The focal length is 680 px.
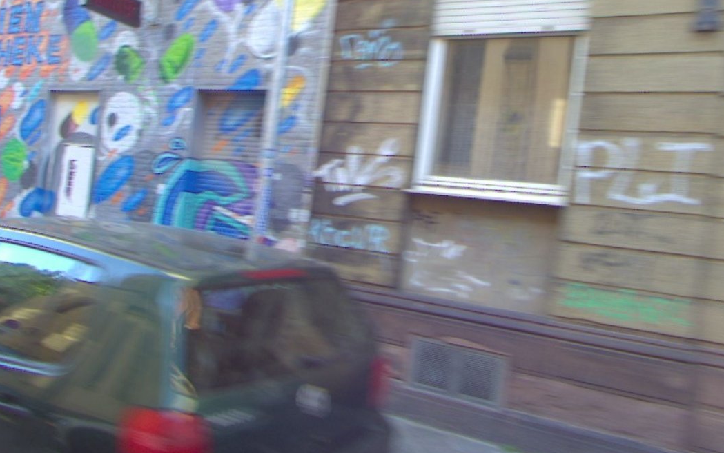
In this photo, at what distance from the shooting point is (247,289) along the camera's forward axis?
2.62 metres

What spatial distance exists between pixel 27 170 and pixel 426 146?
5.70 meters

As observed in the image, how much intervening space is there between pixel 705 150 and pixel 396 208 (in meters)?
2.39

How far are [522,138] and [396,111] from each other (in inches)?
44.2

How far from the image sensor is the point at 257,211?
6.18 meters

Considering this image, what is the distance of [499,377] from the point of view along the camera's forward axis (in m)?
5.13

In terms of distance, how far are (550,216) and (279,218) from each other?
2.63 metres

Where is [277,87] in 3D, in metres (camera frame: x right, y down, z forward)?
(-0.77, -1.22, 6.26)

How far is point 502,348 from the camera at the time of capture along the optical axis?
5.14 metres

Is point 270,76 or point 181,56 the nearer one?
point 270,76

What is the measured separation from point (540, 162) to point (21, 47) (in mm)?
7061

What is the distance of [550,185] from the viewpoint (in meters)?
5.31

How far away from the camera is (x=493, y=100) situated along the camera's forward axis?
6.13 meters

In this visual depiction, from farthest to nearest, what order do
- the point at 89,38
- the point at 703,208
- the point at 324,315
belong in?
the point at 89,38 → the point at 703,208 → the point at 324,315

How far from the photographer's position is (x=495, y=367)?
516 centimetres

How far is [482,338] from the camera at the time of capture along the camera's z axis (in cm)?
522

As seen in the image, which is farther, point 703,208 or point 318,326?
point 703,208

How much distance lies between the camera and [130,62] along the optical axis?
793 centimetres

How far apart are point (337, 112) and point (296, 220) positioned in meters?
1.06

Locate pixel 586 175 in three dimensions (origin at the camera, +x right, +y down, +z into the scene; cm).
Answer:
(166, -36, 501)

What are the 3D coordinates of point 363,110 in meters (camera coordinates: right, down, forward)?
(0.02, -0.98, 6.05)

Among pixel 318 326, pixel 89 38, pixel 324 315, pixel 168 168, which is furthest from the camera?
pixel 89 38

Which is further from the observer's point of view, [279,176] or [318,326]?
[279,176]
